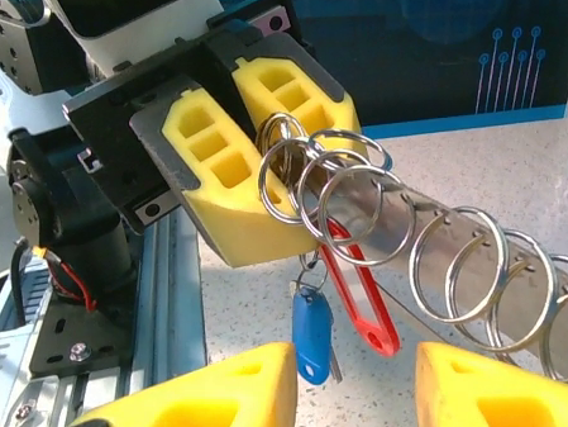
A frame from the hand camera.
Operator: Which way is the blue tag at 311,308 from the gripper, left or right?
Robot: Left
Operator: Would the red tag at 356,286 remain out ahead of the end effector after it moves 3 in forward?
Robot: No
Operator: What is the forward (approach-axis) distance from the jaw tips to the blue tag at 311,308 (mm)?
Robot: About 86 mm
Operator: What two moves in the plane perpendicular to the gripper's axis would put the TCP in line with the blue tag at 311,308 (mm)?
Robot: Left: 16 mm; down: 59 mm
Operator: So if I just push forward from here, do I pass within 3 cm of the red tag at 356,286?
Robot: Yes
